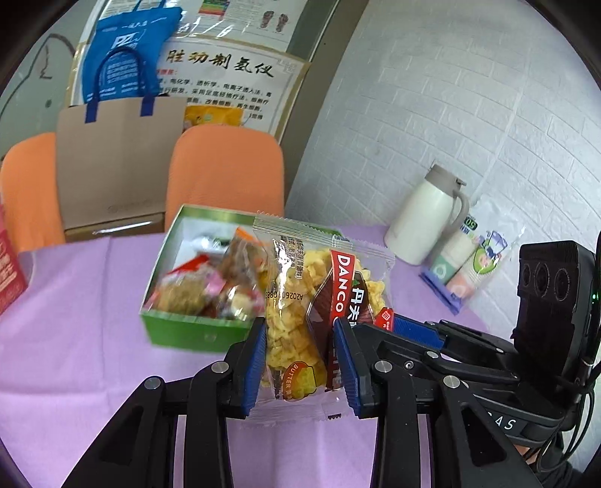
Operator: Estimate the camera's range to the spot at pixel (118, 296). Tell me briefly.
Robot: It's 0.236 meters away.
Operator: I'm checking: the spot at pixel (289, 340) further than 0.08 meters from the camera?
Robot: Yes
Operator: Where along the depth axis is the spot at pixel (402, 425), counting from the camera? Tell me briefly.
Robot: That's 0.050 meters.
